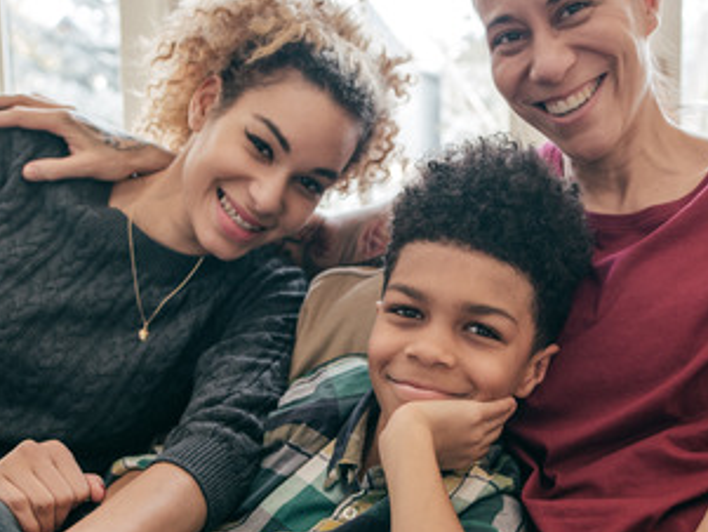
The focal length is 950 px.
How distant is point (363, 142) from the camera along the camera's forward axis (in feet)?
4.22

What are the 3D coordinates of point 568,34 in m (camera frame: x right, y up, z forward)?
(0.24, 0.26, 1.07)

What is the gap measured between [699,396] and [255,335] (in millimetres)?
537

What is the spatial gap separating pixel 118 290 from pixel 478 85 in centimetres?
94

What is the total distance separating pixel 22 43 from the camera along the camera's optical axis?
224 centimetres

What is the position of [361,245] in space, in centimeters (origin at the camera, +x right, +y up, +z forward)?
(1, 3, 136)

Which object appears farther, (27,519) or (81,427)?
(81,427)

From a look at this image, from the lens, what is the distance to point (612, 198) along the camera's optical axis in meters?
1.11

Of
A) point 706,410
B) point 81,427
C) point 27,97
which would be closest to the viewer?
point 706,410

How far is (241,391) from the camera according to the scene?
43.6 inches

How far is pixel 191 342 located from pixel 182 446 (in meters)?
0.19

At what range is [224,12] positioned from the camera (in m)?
1.29

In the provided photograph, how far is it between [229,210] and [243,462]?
0.31 metres

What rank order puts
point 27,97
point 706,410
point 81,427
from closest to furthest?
point 706,410, point 81,427, point 27,97

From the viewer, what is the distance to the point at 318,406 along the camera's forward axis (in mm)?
1120

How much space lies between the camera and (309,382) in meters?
1.17

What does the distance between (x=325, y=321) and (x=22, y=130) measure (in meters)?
0.48

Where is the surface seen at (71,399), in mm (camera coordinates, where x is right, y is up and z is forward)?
(-333, -160, 1173)

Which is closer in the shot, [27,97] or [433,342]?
[433,342]

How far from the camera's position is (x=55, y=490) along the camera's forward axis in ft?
3.29

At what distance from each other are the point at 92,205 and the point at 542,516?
70cm

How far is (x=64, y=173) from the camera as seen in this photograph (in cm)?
126
